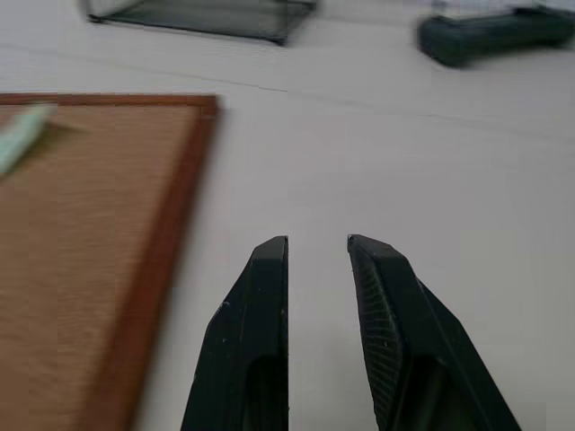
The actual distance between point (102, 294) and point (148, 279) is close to 0.9 inches.
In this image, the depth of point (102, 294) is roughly 6.7 inches.
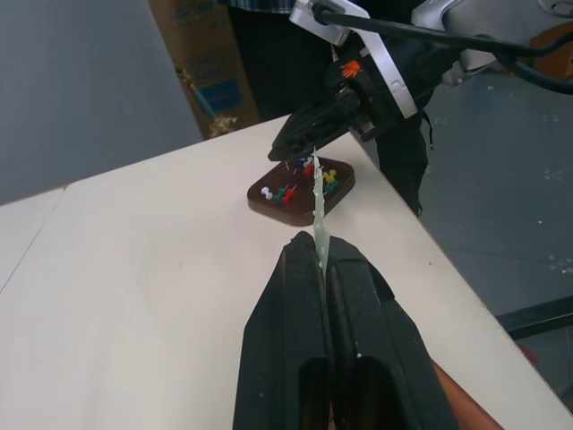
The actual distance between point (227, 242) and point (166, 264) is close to 2.3 inches.
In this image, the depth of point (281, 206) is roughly 12.5 inches.
